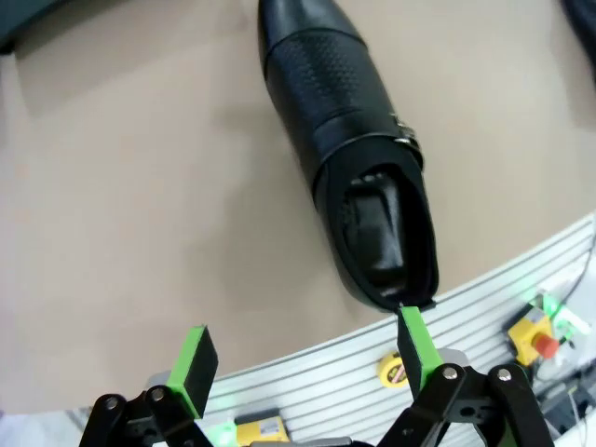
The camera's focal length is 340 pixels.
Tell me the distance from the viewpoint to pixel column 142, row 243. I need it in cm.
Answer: 26.7
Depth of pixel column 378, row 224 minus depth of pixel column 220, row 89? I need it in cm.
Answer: -3.8
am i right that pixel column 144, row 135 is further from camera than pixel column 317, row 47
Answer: Yes
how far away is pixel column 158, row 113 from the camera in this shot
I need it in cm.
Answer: 24.6
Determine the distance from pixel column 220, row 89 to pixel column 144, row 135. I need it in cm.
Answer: 7.2
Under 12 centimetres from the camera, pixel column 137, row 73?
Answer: No
